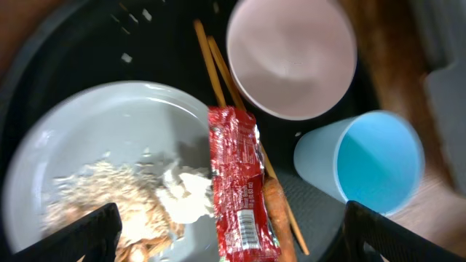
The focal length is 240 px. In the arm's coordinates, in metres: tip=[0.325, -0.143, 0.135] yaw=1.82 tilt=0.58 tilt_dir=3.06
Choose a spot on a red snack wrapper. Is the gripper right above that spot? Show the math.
Red snack wrapper: at (239, 181)
Going straight down, the gripper lands at: (206, 182)
Gap right in the picture ≈ 0.025 m
Gap up in the picture ≈ 0.002 m
Picture right, in the arm's axes = (cos(yaw), sin(yaw)) = (cos(1.82), sin(1.82)) = (-0.247, 0.969)
Picture up, in the arm's axes = (-sin(yaw), cos(yaw)) = (-0.969, -0.247)
Move = gap right · picture right + gap up · picture up = 0.025 · (-0.247, 0.969) + 0.002 · (-0.969, -0.247) = (-0.008, 0.024) m
Target = tip + move = (0.325, -0.143) + (-0.008, 0.024) = (0.317, -0.119) m
Distance to move = √((-0.008)² + 0.024²) = 0.025 m
Lined up (within 0.02 m)? 0.025 ≥ 0.02, so no
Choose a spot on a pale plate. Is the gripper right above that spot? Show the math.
Pale plate: at (109, 124)
Going straight down, the gripper lands at: (206, 182)
Gap right in the picture ≈ -0.085 m
Gap up in the picture ≈ 0.048 m
Picture right, in the arm's axes = (cos(yaw), sin(yaw)) = (cos(1.82), sin(1.82)) = (-0.247, 0.969)
Picture up, in the arm's axes = (-sin(yaw), cos(yaw)) = (-0.969, -0.247)
Move = gap right · picture right + gap up · picture up = -0.085 · (-0.247, 0.969) + 0.048 · (-0.969, -0.247) = (-0.026, -0.094) m
Target = tip + move = (0.325, -0.143) + (-0.026, -0.094) = (0.299, -0.237) m
Distance to move = √((-0.026)² + (-0.094)²) = 0.098 m
Lined up (within 0.02 m)? 0.098 ≥ 0.02, so no
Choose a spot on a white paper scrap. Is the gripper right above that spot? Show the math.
White paper scrap: at (185, 198)
Going straight down, the gripper lands at: (206, 182)
Gap right in the picture ≈ -0.016 m
Gap up in the picture ≈ -0.015 m
Picture right, in the arm's axes = (cos(yaw), sin(yaw)) = (cos(1.82), sin(1.82)) = (-0.247, 0.969)
Picture up, in the arm's axes = (-sin(yaw), cos(yaw)) = (-0.969, -0.247)
Move = gap right · picture right + gap up · picture up = -0.016 · (-0.247, 0.969) + (-0.015) · (-0.969, -0.247) = (0.018, -0.012) m
Target = tip + move = (0.325, -0.143) + (0.018, -0.012) = (0.343, -0.155) m
Distance to move = √(0.018² + (-0.012)²) = 0.022 m
Lined up (within 0.02 m)? 0.022 ≥ 0.02, so no
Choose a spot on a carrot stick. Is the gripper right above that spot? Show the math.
Carrot stick: at (281, 217)
Going straight down, the gripper lands at: (206, 182)
Gap right in the picture ≈ 0.072 m
Gap up in the picture ≈ -0.035 m
Picture right, in the arm's axes = (cos(yaw), sin(yaw)) = (cos(1.82), sin(1.82)) = (-0.247, 0.969)
Picture up, in the arm's axes = (-sin(yaw), cos(yaw)) = (-0.969, -0.247)
Move = gap right · picture right + gap up · picture up = 0.072 · (-0.247, 0.969) + (-0.035) · (-0.969, -0.247) = (0.016, 0.078) m
Target = tip + move = (0.325, -0.143) + (0.016, 0.078) = (0.341, -0.065) m
Distance to move = √(0.016² + 0.078²) = 0.080 m
Lined up (within 0.02 m)? 0.080 ≥ 0.02, so no
